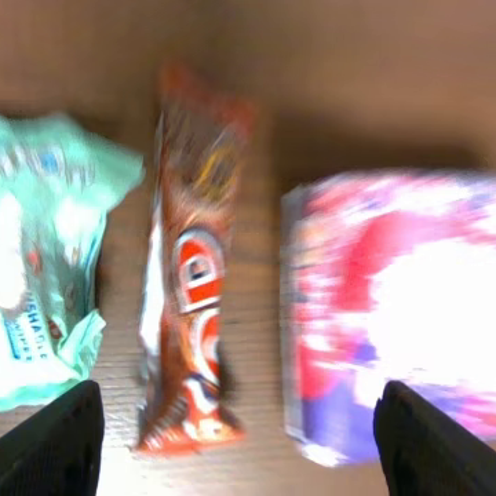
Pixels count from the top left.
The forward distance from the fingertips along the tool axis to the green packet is 3.8 in.
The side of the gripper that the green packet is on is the left.
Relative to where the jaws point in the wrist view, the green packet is 0.9 in up.
